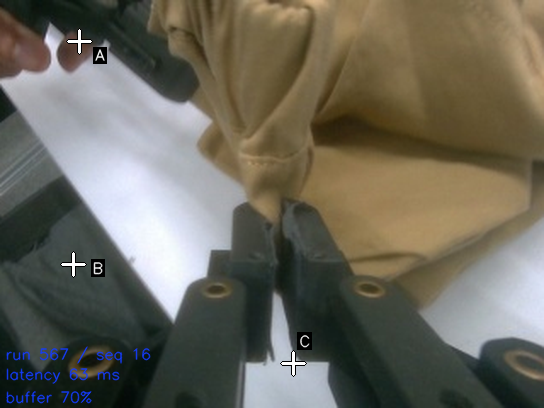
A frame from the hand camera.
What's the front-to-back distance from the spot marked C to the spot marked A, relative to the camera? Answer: About 2.1cm further away.
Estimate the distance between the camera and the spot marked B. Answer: It's 30.3cm away.
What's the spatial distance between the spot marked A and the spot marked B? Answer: I get 20.6cm.
